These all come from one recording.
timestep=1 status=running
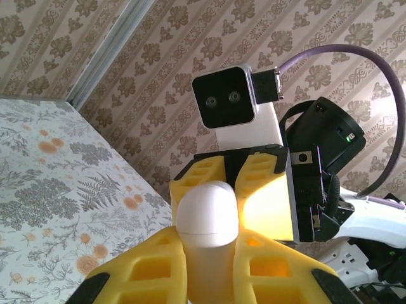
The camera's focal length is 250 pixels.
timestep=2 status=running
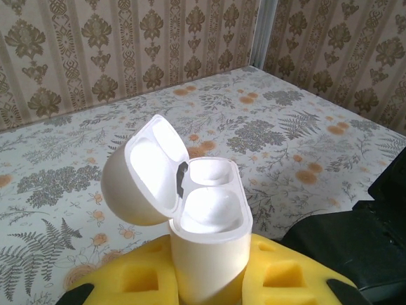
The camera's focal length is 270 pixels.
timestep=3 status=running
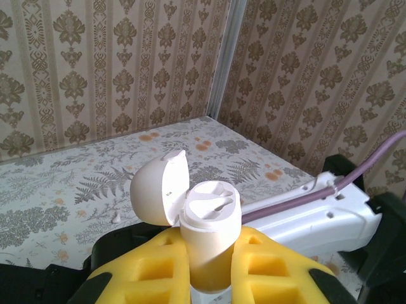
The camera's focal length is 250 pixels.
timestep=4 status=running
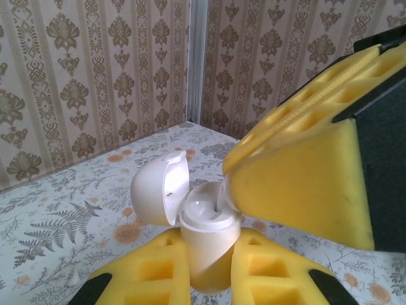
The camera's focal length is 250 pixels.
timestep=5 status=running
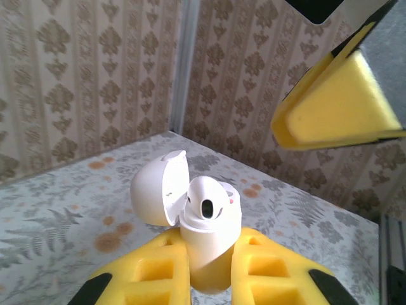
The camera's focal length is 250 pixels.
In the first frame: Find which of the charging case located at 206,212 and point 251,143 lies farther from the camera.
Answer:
point 251,143
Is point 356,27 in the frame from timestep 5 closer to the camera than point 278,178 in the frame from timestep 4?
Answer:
No
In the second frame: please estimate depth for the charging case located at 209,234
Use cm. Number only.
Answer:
6.4
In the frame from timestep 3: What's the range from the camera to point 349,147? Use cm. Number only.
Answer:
75.9
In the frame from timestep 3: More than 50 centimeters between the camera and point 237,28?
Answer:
Yes
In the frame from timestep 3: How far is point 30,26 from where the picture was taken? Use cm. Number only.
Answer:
51.1
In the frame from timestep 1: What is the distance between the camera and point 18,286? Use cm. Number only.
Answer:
34.3
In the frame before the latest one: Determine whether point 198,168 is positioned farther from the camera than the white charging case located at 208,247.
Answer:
Yes
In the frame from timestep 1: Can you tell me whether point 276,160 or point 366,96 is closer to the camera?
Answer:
point 276,160
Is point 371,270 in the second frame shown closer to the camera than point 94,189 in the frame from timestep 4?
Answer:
Yes
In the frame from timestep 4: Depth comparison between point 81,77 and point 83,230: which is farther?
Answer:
point 81,77
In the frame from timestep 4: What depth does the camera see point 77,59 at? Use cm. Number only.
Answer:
56.7
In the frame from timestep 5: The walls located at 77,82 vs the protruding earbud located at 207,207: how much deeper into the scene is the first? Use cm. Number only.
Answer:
52.8
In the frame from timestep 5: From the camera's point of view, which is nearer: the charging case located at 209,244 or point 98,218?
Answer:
charging case located at 209,244
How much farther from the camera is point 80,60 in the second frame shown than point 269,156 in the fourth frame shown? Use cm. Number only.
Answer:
54.9
